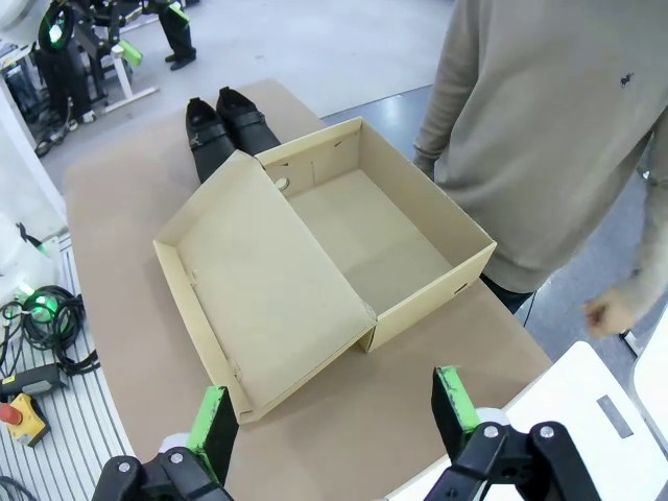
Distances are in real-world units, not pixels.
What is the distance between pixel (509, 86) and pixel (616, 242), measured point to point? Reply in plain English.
The 3D distance between pixel (509, 86) and pixel (616, 242) comes to 57.8 inches.
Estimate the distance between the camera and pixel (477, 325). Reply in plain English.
Seen from the camera, pixel (477, 325) lies at a depth of 20.6 inches.
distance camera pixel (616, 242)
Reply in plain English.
Relative to the camera, pixel (616, 242) sits at a depth of 54.6 inches.
